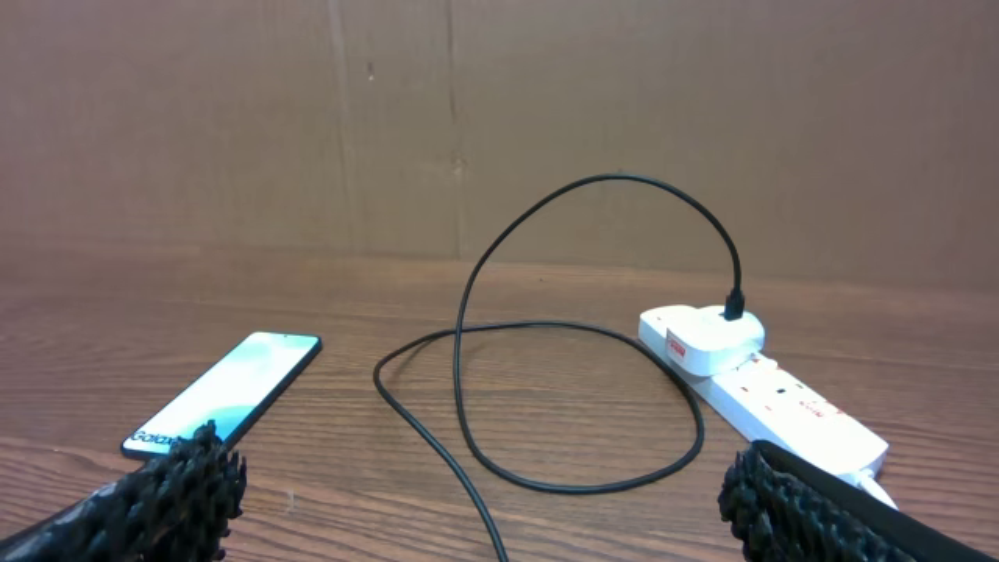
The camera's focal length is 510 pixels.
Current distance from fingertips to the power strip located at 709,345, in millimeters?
roughly 316 millimetres
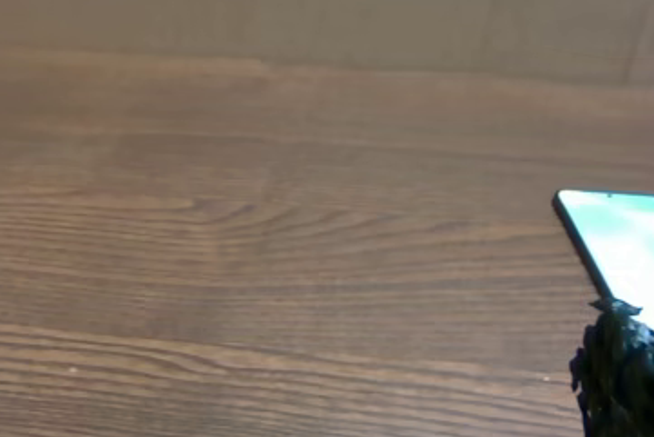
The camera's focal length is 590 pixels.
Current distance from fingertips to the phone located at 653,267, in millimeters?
roughly 347 millimetres
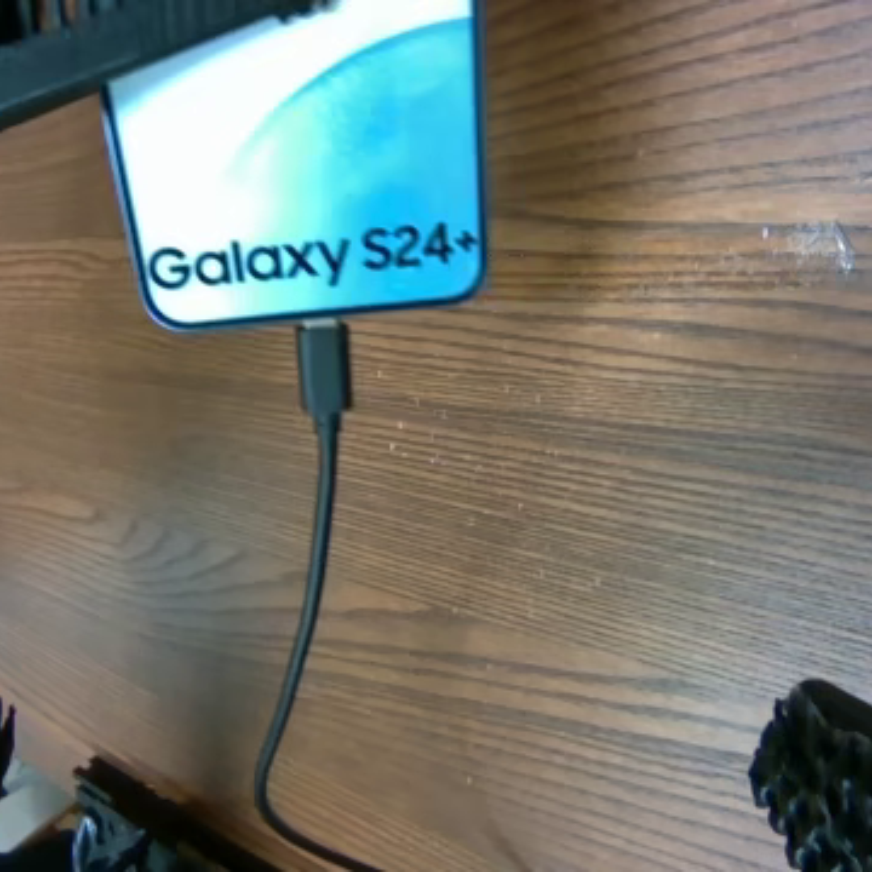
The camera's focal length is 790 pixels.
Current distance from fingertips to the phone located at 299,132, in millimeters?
roughly 111 millimetres
